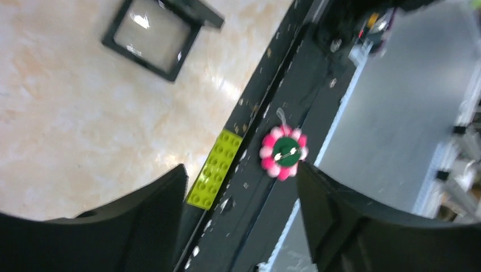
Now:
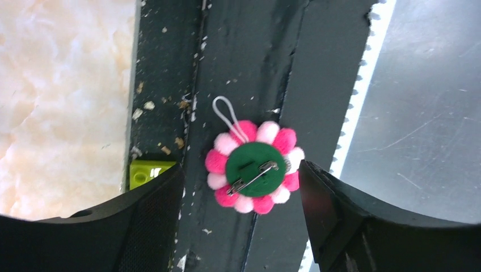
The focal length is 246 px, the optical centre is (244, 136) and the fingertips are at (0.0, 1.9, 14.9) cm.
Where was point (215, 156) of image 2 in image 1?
[270, 137]
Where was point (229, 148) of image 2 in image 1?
[278, 135]
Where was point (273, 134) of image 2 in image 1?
[299, 135]
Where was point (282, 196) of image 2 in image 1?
[294, 171]
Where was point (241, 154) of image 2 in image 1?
[283, 140]
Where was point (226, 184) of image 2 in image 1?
[271, 155]
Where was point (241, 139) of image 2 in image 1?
[285, 132]
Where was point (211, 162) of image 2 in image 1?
[267, 140]
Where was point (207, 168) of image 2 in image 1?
[263, 143]
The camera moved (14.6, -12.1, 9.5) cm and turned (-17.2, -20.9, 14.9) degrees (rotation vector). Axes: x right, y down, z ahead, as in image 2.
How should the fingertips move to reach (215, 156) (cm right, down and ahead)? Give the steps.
Same point in image 1: (270, 137)
Lens distortion: small
With the camera's turn undone = (270, 137) rotated by (17.2, 20.9, -14.9) degrees = (361, 35)
Disparity in x = 361 - 215 = 146 px
Pixels from centre = 361 - 244 = 117 px
Depth = (focal length × move right - pixels from centre × move ahead) / disparity = (246 × 14.6 - 117 × 9.5) / 146 = (3591.6 - 1111.5) / 146 = 2480.1 / 146 = 17.0 cm
Right of the camera = (x - centre x) × depth / focal length = (215 - 244) × 17.0 / 246 = -2.0 cm
Down from the camera = (y - centre y) × depth / focal length = (156 - 136) × 17.0 / 246 = 1.4 cm
Offset = (right, down, depth) - fingertips = (-2.0, 1.4, 17.0) - (0.0, 1.9, 14.9) = (-2.0, -0.5, 2.1) cm
Is that point where the fingertips would close? no
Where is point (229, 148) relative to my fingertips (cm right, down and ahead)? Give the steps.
Same point in image 1: (278, 135)
Lens distortion: small
With the camera's turn undone = (278, 135) rotated by (17.2, 20.9, -14.9) degrees = (371, 29)
Disparity in x = 371 - 229 = 142 px
Pixels from centre = 371 - 244 = 127 px
Depth = (focal length × move right - pixels from centre × move ahead) / disparity = (246 × 14.6 - 127 × 9.5) / 142 = (3591.6 - 1206.5) / 142 = 2385.1 / 142 = 16.8 cm
Right of the camera = (x - centre x) × depth / focal length = (229 - 244) × 16.8 / 246 = -1.0 cm
Down from the camera = (y - centre y) × depth / focal length = (148 - 136) × 16.8 / 246 = 0.8 cm
Offset = (right, down, depth) - fingertips = (-1.0, 0.8, 16.8) - (0.0, 1.9, 14.9) = (-1.0, -1.1, 1.9) cm
Is that point where the fingertips would close? no
